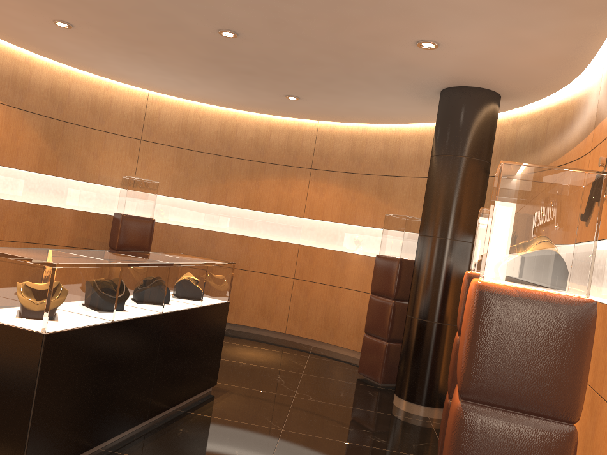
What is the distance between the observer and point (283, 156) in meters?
8.60

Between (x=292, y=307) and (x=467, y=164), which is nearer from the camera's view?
(x=467, y=164)

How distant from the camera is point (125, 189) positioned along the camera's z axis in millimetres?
7470

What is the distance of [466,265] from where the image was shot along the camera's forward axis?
565cm

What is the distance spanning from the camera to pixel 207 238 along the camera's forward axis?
8.59m

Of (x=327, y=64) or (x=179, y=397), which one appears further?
(x=327, y=64)

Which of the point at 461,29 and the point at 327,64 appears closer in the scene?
the point at 461,29

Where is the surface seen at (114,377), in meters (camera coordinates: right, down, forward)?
(-1.22, 0.97, 3.65)

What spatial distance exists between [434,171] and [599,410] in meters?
3.08

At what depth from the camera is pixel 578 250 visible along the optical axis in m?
2.23

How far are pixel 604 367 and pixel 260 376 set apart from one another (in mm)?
3708

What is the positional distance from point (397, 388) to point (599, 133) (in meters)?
3.09

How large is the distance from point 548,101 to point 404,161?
233cm

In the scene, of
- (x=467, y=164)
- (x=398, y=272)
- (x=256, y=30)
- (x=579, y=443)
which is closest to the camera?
(x=579, y=443)

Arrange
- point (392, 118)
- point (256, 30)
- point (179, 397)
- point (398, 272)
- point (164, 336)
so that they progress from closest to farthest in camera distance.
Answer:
point (164, 336) < point (179, 397) < point (256, 30) < point (398, 272) < point (392, 118)

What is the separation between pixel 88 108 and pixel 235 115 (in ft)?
6.93

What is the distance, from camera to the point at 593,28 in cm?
395

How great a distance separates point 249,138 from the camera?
8.64 meters

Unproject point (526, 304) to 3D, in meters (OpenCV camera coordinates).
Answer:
(0.88, 0.30, 2.23)

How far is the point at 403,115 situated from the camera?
7.30m

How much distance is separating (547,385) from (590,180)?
819 millimetres

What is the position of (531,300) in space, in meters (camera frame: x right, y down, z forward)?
(0.90, 0.29, 2.23)

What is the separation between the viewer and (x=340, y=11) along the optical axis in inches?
170
